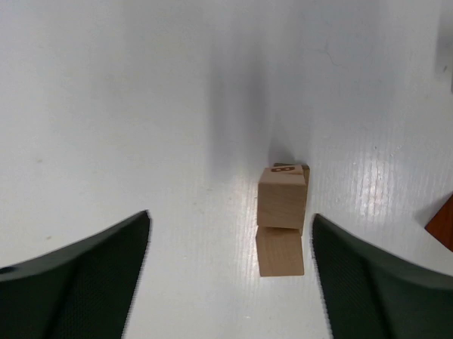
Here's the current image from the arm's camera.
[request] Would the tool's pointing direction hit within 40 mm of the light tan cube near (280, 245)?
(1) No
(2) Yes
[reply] 1
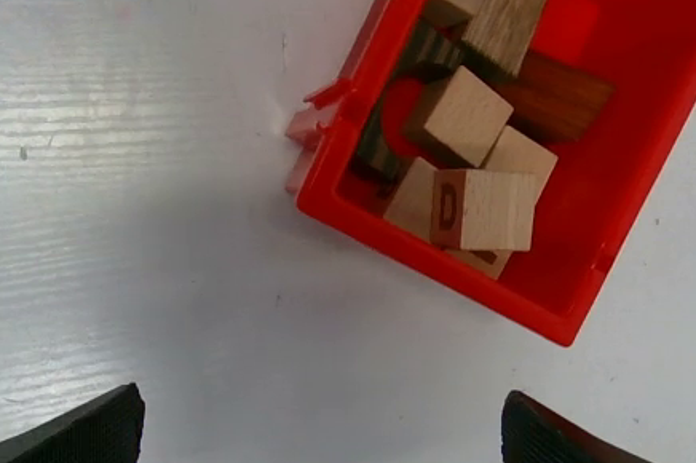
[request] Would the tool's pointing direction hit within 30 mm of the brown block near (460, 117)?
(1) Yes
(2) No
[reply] 2
